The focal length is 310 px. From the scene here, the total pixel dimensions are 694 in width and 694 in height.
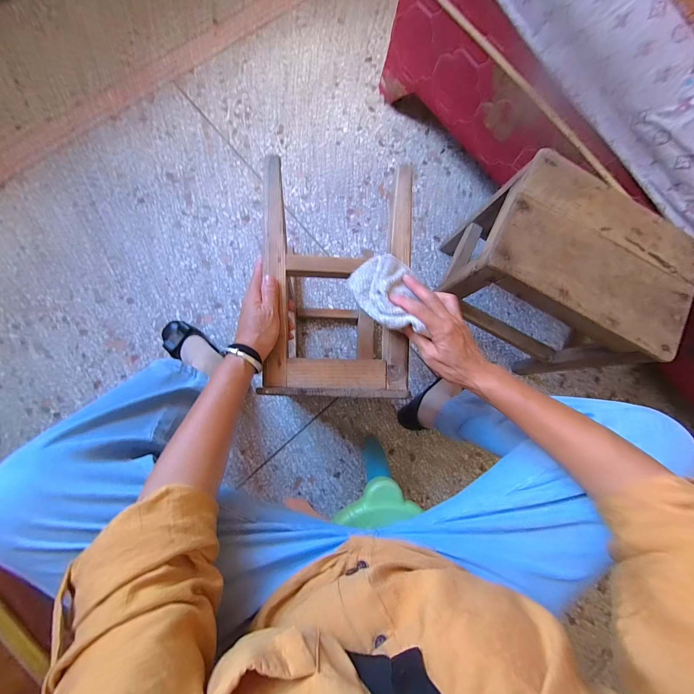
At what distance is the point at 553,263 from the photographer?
44.8 cm

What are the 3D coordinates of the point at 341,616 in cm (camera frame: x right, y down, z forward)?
(-0.4, 22.1, 25.5)

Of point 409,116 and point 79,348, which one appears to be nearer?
point 79,348

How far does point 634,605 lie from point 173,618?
0.330 metres

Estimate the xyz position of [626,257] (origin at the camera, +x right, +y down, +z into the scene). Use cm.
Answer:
(41.3, -13.2, 46.0)

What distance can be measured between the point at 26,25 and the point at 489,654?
1443 mm

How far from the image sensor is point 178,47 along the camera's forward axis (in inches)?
31.65

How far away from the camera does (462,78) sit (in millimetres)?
633

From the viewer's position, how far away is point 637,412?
0.385 m

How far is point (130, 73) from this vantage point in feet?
2.549

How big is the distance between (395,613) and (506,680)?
0.090m

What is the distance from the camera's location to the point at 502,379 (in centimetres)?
36.1

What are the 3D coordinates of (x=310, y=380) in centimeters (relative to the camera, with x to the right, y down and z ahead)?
(-4.9, 4.5, 41.7)

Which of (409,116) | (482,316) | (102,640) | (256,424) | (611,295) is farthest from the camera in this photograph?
(409,116)

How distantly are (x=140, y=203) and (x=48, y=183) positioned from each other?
0.205 metres

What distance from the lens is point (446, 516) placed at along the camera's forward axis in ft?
1.277

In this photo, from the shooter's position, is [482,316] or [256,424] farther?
[256,424]

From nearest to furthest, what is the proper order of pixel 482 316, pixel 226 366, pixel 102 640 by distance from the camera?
pixel 102 640, pixel 226 366, pixel 482 316

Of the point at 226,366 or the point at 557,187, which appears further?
the point at 557,187

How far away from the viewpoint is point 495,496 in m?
0.391

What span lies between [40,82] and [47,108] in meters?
0.075

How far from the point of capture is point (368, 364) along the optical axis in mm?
420
